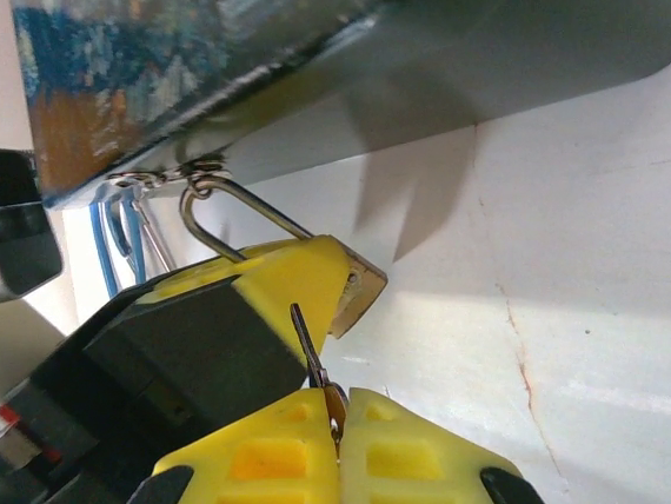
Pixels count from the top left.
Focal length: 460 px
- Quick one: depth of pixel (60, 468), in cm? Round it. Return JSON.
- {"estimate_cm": 11}
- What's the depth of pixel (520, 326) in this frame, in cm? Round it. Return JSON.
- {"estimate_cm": 13}
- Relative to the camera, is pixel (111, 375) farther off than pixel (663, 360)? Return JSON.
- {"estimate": true}
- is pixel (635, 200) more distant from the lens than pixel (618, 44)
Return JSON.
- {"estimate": true}
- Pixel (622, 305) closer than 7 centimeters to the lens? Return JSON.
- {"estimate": false}
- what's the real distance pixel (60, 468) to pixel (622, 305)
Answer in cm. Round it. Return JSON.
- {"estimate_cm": 14}
